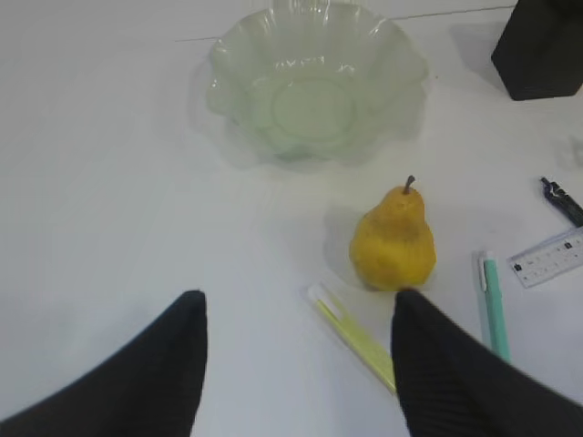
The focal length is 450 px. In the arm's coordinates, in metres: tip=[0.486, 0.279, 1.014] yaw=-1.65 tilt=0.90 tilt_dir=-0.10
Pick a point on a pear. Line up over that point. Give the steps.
Pear: pixel (393, 247)
Going straight down, the gripper lands at: (287, 416)
Error right in the image ≈ 0.078 m
Error up in the image ≈ 0.109 m
Image right, in the arm's axes = (cos(yaw), sin(yaw)) = (cos(-1.65), sin(-1.65)) = (-0.079, -0.997)
Image up, in the arm's axes = (-sin(yaw), cos(yaw)) = (0.997, -0.079)
Move = error right * image right + error up * image up = 0.078 * (-0.079, -0.997) + 0.109 * (0.997, -0.079) = (0.103, -0.086) m
New position = tip + move = (0.486, 0.279) + (0.103, -0.086) = (0.589, 0.193) m
Distance to move = sqrt(0.103^2 + (-0.086)^2) = 0.134 m
Already lined up (within 0.02 m)? 0.134 >= 0.02, so no
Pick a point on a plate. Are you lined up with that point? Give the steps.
Plate: pixel (401, 64)
Going straight down, the gripper lands at: (287, 416)
Error right in the image ≈ 0.112 m
Error up in the image ≈ 0.327 m
Image right, in the arm's axes = (cos(yaw), sin(yaw)) = (cos(-1.65), sin(-1.65)) = (-0.079, -0.997)
Image up, in the arm's axes = (-sin(yaw), cos(yaw)) = (0.997, -0.079)
Move = error right * image right + error up * image up = 0.112 * (-0.079, -0.997) + 0.327 * (0.997, -0.079) = (0.317, -0.137) m
New position = tip + move = (0.486, 0.279) + (0.317, -0.137) = (0.803, 0.142) m
Distance to move = sqrt(0.317^2 + (-0.137)^2) = 0.345 m
Lined up (within 0.02 m)? 0.345 >= 0.02, so no
